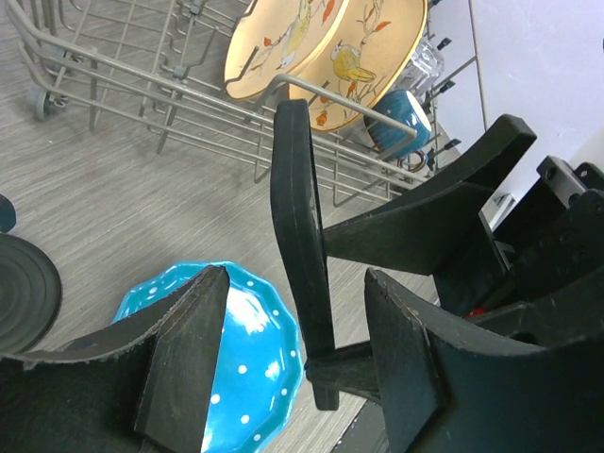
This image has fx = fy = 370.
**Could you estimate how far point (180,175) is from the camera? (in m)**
0.419 metres

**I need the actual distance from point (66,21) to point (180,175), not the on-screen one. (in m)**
0.211 metres

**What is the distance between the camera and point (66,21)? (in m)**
0.407 metres

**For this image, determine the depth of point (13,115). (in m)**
0.354 metres

